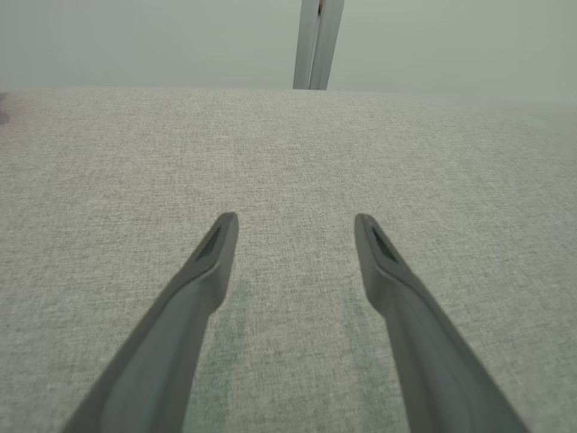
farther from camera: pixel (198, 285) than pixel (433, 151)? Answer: No.
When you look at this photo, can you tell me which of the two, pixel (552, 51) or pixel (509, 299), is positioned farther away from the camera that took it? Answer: pixel (552, 51)
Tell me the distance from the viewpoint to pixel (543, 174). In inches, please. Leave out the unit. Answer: 8.7
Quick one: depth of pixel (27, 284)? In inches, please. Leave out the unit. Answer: 4.7
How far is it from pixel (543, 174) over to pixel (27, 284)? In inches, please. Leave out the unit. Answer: 12.9
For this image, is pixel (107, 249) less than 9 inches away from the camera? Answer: Yes.
